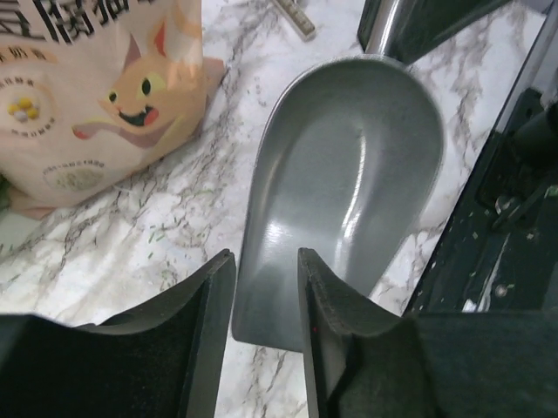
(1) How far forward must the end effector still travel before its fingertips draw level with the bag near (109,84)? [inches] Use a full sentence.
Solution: The gripper's remaining advance to be level with the bag near (109,84) is 5.2 in.
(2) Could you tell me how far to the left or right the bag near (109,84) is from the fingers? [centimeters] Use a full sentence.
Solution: Compared with the fingertips, the bag near (109,84) sits off to the side by 10.7 cm left.
